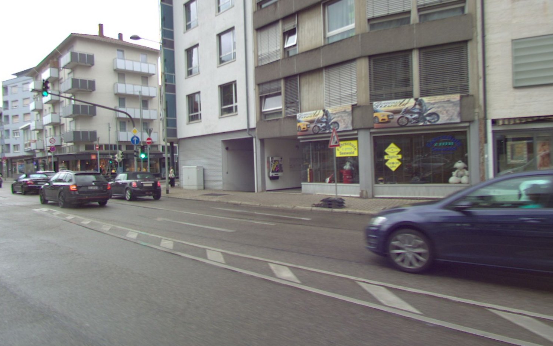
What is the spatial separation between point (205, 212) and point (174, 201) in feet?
15.7

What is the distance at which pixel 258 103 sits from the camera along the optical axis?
1962 cm

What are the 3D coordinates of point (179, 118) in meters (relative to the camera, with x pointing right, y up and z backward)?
(-6.71, 3.67, -25.13)

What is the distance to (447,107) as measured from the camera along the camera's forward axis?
1393 cm

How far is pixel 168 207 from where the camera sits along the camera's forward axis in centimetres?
1466

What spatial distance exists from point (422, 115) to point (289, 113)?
6.31m

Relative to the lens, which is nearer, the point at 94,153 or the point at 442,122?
the point at 442,122

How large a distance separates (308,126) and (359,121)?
2626mm

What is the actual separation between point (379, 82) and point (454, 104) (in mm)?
2967

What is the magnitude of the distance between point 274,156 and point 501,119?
1046cm

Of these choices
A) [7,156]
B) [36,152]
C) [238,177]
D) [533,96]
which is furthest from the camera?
[7,156]

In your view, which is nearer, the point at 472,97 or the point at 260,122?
the point at 472,97

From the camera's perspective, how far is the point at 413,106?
14.3m

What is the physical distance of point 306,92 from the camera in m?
17.5

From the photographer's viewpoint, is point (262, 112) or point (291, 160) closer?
point (262, 112)

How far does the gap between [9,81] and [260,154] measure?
239 ft

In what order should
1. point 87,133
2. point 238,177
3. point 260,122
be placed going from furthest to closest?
1. point 87,133
2. point 238,177
3. point 260,122

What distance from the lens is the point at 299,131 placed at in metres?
17.4

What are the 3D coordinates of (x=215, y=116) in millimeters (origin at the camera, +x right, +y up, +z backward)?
(-3725, 3304, -22240)

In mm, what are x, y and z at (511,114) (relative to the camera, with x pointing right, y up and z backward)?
(8061, 1964, -13255)

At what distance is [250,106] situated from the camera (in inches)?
787

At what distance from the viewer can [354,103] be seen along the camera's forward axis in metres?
15.6

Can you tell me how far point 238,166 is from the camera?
23.2 meters
